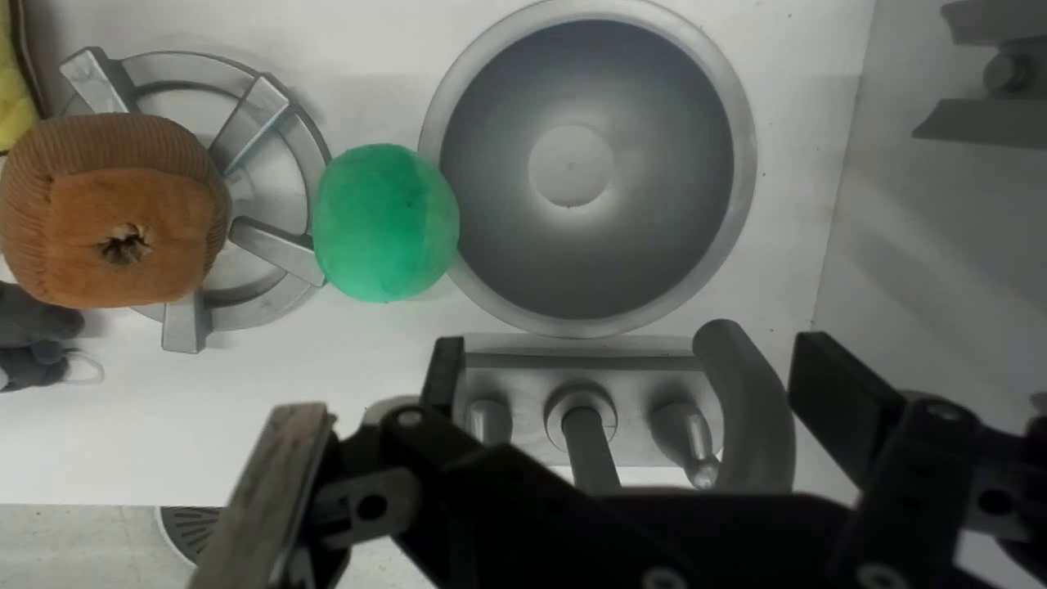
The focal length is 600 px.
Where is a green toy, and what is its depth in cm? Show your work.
Pixel: (387, 222)
Edges: (386, 144), (386, 302)
Size in the image = 302 - 144 = 158 px
Real size ~ 7.0 cm
Depth = focal length * real size / size in the image = 600 * 7.0 / 158 = 26.6 cm
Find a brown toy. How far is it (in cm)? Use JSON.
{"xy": [122, 228], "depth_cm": 22.4}
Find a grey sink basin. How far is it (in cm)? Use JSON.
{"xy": [739, 155], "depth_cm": 30.7}
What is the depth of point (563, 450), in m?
0.324
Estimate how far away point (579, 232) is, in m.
0.355
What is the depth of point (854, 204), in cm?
30.2
